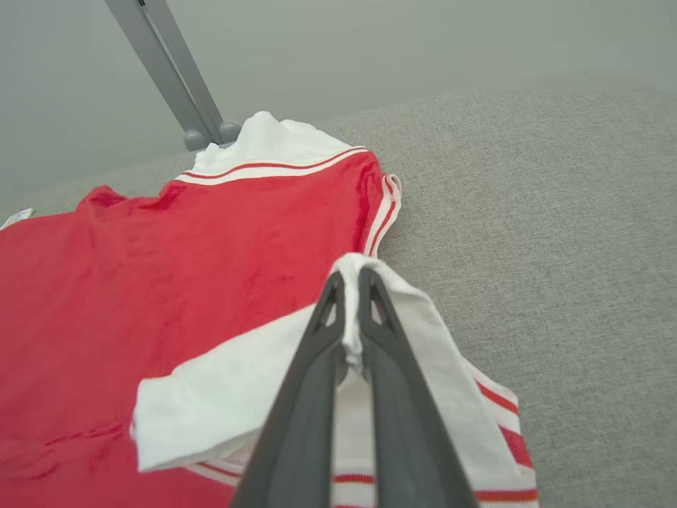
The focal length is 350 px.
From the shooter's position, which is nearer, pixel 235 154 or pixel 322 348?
pixel 322 348

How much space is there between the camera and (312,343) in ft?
0.25

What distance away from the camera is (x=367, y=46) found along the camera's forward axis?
53.9 cm

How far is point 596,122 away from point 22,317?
444 mm

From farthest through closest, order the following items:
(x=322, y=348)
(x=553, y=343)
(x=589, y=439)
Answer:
1. (x=553, y=343)
2. (x=589, y=439)
3. (x=322, y=348)

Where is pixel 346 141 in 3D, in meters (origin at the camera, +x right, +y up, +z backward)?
(0.007, 0.097, -0.300)

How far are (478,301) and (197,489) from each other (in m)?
0.16

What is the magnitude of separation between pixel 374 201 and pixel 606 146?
0.18 m

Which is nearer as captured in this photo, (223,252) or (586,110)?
(223,252)

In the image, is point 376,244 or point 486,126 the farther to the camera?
point 486,126

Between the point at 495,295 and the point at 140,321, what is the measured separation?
8.03 inches

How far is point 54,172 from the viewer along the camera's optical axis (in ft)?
2.14

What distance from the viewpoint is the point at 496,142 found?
0.872 ft

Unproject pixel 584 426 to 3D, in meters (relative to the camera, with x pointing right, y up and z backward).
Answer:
(0.105, -0.074, -0.146)

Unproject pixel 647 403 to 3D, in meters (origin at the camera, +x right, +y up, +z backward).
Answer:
(0.136, -0.066, -0.148)

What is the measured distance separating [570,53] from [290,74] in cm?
47.1

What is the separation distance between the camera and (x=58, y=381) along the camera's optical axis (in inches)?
7.63

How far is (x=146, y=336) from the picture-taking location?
20.0 centimetres

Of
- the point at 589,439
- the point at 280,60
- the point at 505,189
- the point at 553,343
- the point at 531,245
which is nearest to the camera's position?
the point at 589,439

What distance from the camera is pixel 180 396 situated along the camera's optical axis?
121 mm

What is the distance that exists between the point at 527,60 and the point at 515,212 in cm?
51.0

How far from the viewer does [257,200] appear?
0.805 feet

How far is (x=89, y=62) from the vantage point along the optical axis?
515 millimetres
